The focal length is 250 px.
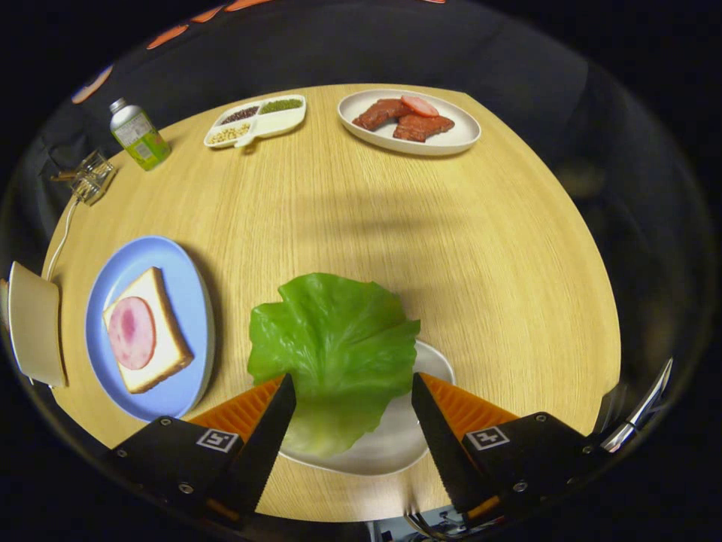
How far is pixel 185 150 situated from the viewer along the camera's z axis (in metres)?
0.28

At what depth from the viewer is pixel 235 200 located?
0.23 meters

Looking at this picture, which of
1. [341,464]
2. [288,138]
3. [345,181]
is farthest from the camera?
[288,138]

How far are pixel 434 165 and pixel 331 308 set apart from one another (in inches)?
8.53

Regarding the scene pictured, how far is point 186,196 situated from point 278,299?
0.683 feet

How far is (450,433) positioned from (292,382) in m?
0.10

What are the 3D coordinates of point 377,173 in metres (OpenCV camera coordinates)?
(0.018, -0.118, 0.242)

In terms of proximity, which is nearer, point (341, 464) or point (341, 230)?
point (341, 464)

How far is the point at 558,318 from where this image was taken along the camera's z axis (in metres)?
0.19

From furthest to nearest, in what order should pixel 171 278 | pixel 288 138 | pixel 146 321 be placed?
pixel 288 138
pixel 171 278
pixel 146 321

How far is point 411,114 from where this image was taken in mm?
268

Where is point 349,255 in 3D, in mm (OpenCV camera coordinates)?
(-10, -15, 209)

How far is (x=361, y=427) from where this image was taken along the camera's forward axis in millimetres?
126

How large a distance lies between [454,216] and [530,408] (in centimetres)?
22.9

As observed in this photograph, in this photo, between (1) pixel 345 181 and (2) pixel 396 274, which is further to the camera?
(1) pixel 345 181

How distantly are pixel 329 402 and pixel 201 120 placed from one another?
576 millimetres

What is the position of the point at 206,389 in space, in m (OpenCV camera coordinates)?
(-0.134, 0.117, 0.159)

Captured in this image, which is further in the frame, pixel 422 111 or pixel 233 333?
pixel 422 111

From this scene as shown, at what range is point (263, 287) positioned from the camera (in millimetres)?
197

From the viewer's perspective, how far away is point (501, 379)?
16.9 cm

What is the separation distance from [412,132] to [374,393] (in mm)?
306

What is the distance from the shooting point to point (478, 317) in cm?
18.9

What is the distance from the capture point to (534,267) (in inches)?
8.02
